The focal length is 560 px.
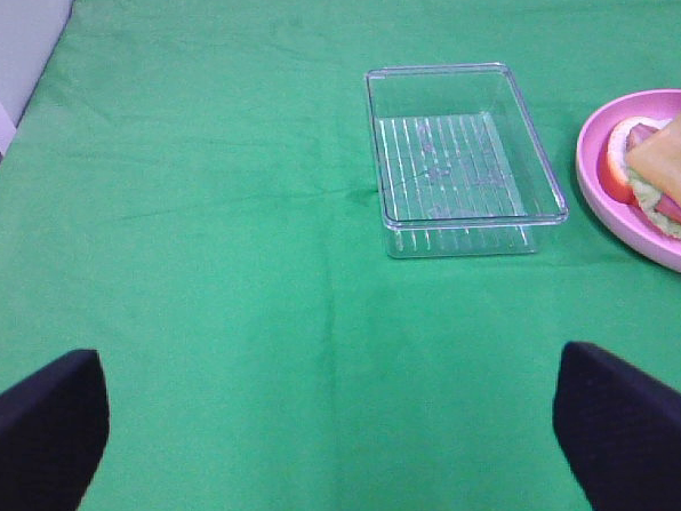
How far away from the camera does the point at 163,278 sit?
435 mm

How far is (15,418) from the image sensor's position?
0.290 feet

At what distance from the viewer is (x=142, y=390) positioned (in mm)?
380

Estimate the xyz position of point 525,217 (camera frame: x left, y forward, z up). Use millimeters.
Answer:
(-136, 421, 28)

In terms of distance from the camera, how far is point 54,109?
559mm

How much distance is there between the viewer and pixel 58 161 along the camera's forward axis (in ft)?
1.68

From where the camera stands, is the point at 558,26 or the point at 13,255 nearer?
the point at 13,255

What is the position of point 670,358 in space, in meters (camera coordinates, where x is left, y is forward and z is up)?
(-0.225, 0.395, -0.070)

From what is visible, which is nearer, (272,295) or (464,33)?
(272,295)

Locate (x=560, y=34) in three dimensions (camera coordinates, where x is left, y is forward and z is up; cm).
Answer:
(-24.7, 63.7, 24.8)

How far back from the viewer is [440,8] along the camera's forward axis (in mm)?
673

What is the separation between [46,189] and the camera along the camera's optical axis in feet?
1.61

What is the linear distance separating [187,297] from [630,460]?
1.197 ft

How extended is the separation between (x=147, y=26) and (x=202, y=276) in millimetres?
373

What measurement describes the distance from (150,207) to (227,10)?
319mm

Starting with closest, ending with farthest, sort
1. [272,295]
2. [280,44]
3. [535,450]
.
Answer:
[535,450]
[272,295]
[280,44]

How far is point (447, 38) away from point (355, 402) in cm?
44.3

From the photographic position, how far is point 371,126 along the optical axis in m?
0.48

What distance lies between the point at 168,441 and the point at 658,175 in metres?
0.41

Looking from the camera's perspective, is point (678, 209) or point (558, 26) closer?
point (678, 209)

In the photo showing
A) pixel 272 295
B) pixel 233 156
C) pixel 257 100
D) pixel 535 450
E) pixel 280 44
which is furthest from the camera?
pixel 280 44

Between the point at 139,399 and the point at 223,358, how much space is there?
0.06m

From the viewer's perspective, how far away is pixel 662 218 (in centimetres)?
44.5
